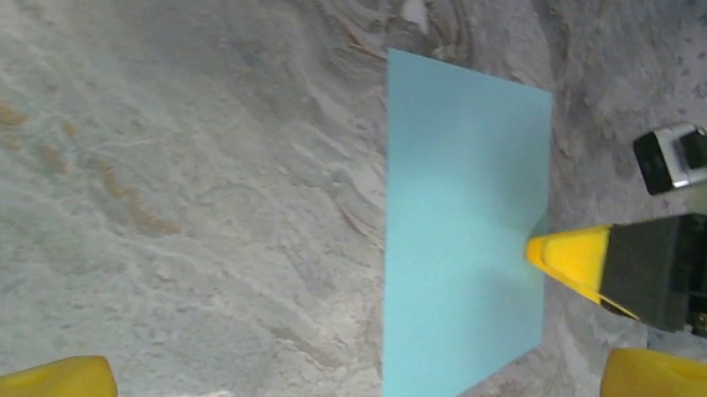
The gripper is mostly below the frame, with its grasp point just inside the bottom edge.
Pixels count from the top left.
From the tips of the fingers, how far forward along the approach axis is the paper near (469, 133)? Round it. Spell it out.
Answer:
twenty-one centimetres
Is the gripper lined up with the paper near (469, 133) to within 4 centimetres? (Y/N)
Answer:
N
